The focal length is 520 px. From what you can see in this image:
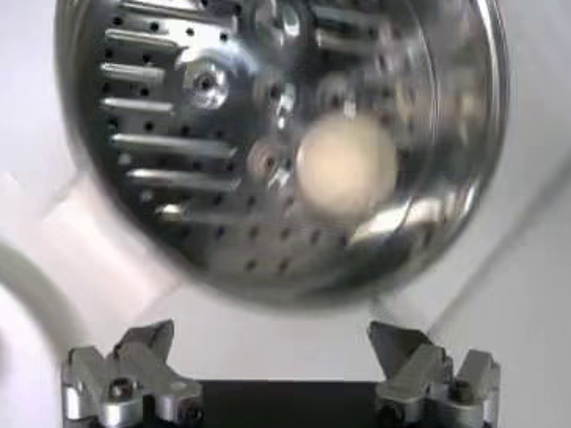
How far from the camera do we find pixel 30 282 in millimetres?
448

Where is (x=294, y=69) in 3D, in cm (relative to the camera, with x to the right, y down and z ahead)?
(0.6, -10.9, 38.8)

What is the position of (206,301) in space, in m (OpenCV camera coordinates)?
(-0.079, 0.087, 0.505)

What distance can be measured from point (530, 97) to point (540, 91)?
0.019 metres

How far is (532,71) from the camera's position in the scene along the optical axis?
66.3cm

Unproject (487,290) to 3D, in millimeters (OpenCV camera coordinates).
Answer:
(216, 83, 571)

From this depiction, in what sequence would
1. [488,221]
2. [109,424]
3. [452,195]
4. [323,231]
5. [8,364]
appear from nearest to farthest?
[109,424]
[452,195]
[323,231]
[8,364]
[488,221]

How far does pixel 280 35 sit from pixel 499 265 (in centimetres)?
36.8

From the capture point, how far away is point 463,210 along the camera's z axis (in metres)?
0.350

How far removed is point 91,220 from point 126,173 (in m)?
0.149

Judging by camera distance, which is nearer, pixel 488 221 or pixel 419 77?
pixel 419 77

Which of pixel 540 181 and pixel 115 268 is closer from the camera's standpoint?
pixel 115 268

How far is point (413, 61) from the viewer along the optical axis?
16.82 inches

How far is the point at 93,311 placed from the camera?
467mm

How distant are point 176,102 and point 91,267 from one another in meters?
0.199

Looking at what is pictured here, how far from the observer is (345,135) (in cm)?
36.1

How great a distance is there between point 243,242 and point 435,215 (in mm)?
134

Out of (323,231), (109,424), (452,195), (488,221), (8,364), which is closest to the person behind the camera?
(109,424)

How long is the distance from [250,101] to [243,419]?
26.9 cm

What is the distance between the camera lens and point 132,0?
346mm

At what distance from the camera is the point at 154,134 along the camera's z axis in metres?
0.350

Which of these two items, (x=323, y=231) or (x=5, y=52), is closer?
(x=323, y=231)

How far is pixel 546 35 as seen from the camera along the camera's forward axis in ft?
2.208
